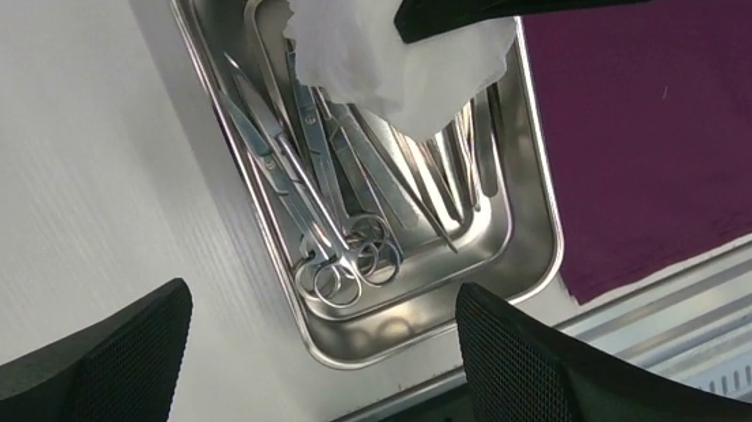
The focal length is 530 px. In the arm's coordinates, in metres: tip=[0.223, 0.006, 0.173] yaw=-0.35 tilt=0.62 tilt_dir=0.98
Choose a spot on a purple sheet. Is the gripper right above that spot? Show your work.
Purple sheet: at (646, 86)
Where the gripper would land: (276, 191)
Offset right in the image ≈ 0.233 m
Offset up in the image ≈ 0.061 m
Image right, in the arm's axes = (cos(yaw), sin(yaw)) = (cos(-0.35), sin(-0.35)) = (0.939, -0.343)
Image up, in the arm's axes = (-sin(yaw), cos(yaw)) = (0.343, 0.939)
Move = offset right × image right + offset up × image up = 0.233 × (0.939, -0.343) + 0.061 × (0.343, 0.939) = (0.240, -0.023) m
Goal = tip + move = (0.223, 0.006) + (0.240, -0.023) = (0.463, -0.017) m
Distance to move = √(0.240² + (-0.023)²) = 0.241 m
Lined up (within 0.02 m)? 0.241 ≥ 0.02, so no
